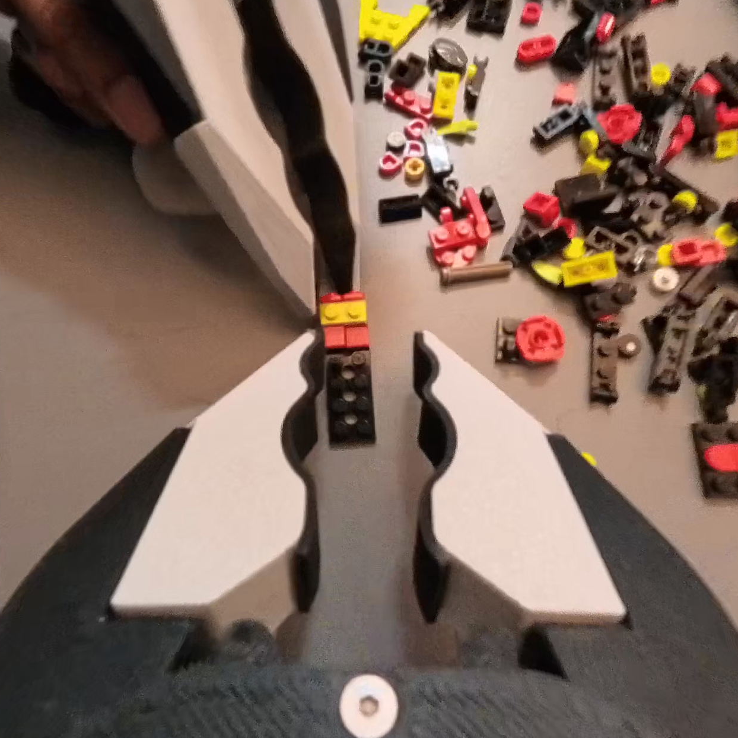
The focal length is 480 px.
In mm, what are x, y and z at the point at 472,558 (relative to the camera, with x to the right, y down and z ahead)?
(15, 28, 69)

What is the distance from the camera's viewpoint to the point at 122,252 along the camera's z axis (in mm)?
191

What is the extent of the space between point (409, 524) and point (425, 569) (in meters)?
0.08

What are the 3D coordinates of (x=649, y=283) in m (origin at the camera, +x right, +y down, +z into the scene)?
(0.102, -0.030, 0.172)

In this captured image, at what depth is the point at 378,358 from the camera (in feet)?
0.56

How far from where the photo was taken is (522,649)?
65mm

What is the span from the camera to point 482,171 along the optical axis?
0.19 m

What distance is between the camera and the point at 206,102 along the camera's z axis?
12.3 cm

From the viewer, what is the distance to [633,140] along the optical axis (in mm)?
184

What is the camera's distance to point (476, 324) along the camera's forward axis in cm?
17.3

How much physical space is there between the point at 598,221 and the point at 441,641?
155 mm

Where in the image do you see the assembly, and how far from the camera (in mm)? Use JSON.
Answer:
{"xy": [347, 362], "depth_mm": 168}

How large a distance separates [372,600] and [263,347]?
9.4 centimetres

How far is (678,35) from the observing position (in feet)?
0.66

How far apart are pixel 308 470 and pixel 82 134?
174 mm
